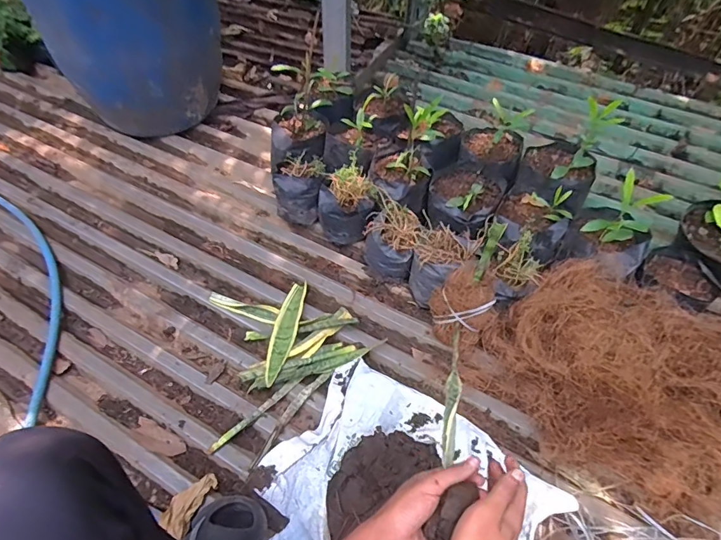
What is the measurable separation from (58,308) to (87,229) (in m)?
0.242

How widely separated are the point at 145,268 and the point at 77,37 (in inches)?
21.69

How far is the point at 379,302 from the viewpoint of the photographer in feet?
3.122

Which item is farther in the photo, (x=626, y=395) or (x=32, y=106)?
(x=32, y=106)

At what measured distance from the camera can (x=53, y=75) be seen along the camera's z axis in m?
1.475

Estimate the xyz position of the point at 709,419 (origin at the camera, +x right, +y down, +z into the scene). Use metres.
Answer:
(0.535, 0.234, 0.702)

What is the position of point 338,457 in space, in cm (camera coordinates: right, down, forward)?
(-3.7, 30.3, 68.0)

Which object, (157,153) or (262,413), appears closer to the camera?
(262,413)

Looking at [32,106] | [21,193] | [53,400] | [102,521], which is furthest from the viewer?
[32,106]

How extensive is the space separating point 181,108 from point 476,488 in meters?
1.196

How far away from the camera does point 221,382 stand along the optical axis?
0.831m

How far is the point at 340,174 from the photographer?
3.363 ft

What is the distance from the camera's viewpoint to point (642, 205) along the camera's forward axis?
3.831 feet

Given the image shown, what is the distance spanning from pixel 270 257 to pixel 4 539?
0.797 m

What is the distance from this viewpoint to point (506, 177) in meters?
1.006

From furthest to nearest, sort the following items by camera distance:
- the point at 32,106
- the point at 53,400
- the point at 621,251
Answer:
1. the point at 32,106
2. the point at 621,251
3. the point at 53,400

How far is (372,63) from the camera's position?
63.00 inches

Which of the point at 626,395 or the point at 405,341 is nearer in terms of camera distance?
the point at 626,395

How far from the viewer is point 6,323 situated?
0.872 m

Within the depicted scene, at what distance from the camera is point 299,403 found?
2.601ft

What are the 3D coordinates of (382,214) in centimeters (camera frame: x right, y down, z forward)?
(4.4, -11.6, 98.9)

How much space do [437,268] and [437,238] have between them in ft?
0.241

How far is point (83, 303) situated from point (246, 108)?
2.588ft
